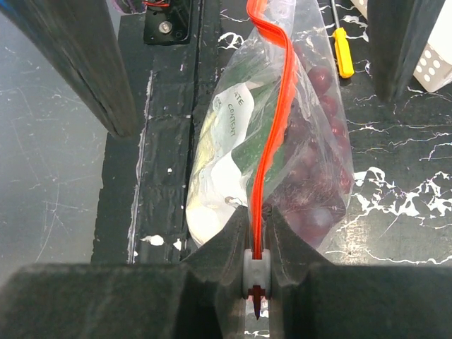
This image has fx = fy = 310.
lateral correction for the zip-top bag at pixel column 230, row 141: left
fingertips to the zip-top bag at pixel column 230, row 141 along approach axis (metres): 0.04
